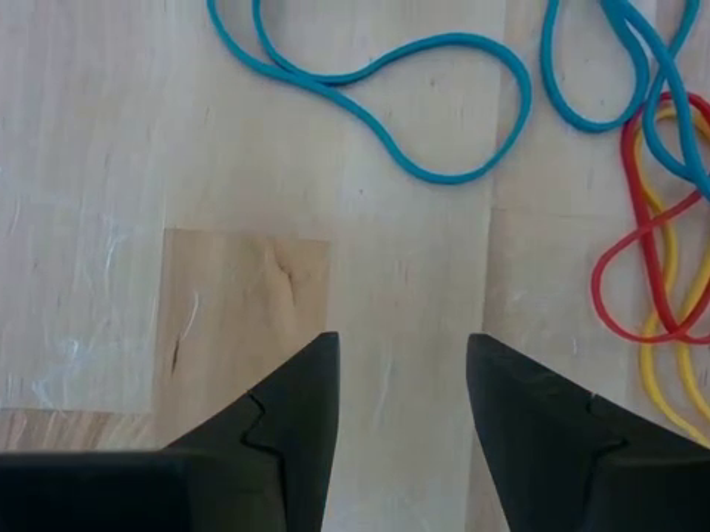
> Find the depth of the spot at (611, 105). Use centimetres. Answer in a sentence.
Measured from the camera, the spot at (611, 105) is 13.6 cm away.
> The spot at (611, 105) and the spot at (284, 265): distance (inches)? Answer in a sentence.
The actual distance between the spot at (611, 105) and the spot at (284, 265) is close to 4.1 in.
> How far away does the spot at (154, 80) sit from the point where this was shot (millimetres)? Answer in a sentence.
The distance between the lens and the spot at (154, 80) is 123 mm.
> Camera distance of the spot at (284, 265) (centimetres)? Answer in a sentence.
In this image, the depth of the spot at (284, 265) is roughly 12.7 cm.
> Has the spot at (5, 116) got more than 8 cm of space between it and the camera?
yes
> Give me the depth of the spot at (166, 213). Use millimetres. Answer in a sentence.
The spot at (166, 213) lies at roughly 123 mm from the camera.
